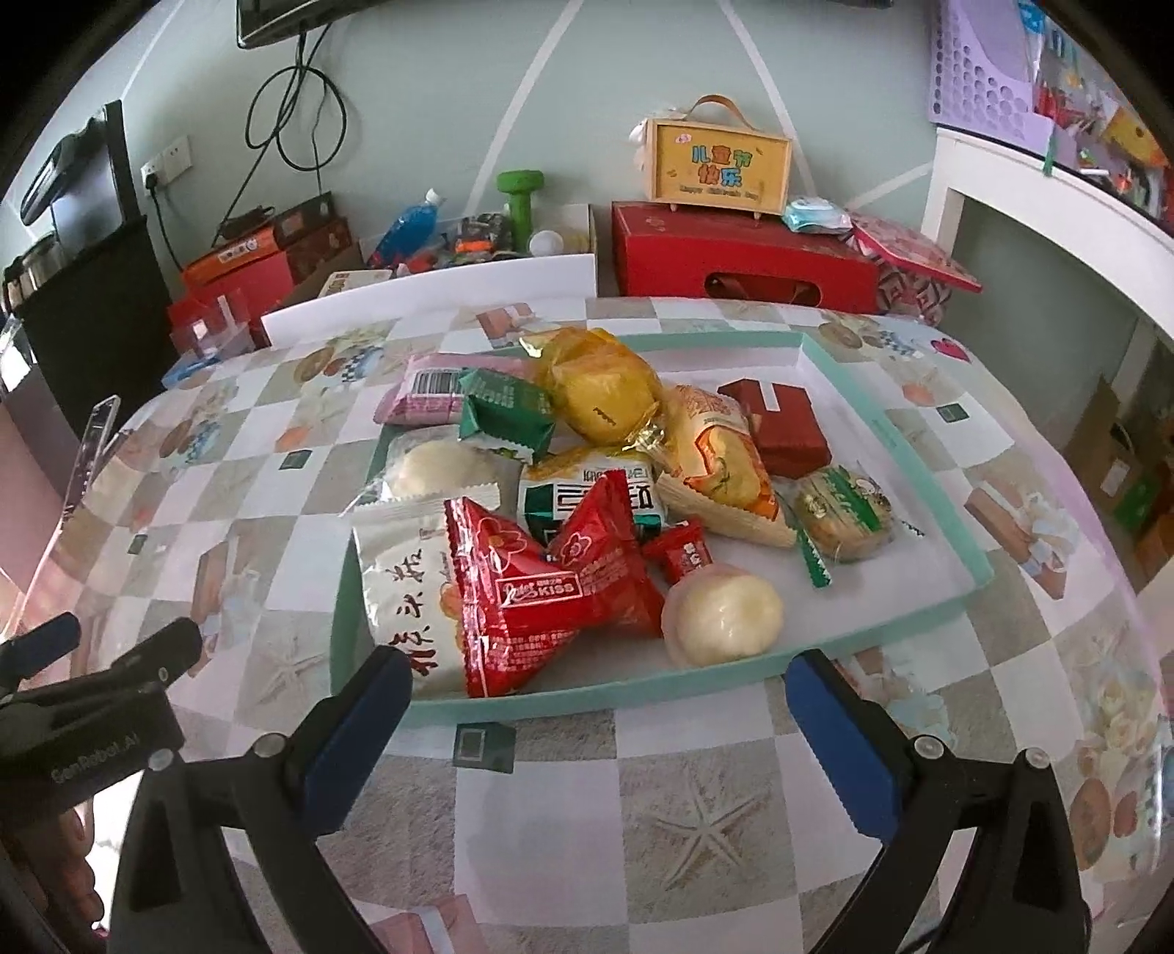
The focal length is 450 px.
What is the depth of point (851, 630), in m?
0.175
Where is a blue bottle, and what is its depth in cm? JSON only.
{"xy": [413, 227], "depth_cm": 54.2}
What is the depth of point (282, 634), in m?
0.185
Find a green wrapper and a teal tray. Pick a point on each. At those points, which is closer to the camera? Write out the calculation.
Green wrapper: pixel (507, 415), depth ~ 18.7 cm
Teal tray: pixel (352, 641), depth ~ 16.6 cm
Comparison: 16.6 < 18.7
Closer to the camera: teal tray
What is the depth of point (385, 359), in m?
0.342
